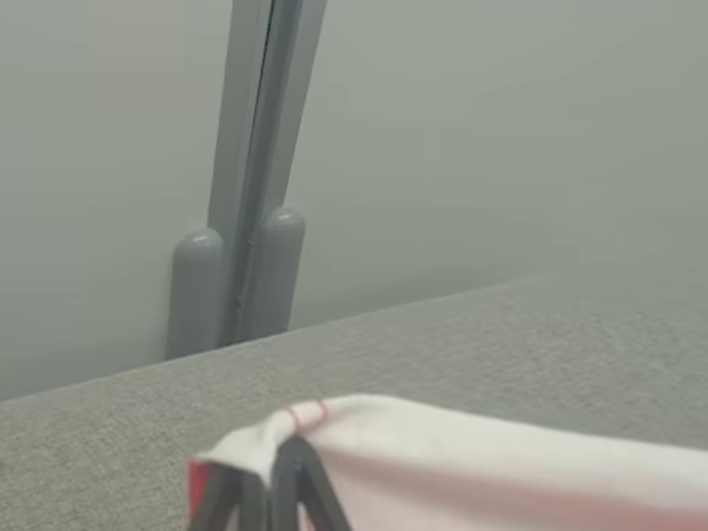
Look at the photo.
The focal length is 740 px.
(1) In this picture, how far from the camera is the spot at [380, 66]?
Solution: Around 567 mm.
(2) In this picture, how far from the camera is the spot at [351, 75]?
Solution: Around 557 mm.
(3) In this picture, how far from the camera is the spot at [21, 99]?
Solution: Around 410 mm.
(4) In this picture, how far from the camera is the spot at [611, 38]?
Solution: Around 699 mm.
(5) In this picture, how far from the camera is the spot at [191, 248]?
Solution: Around 541 mm.
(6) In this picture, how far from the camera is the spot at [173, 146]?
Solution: Around 489 mm.
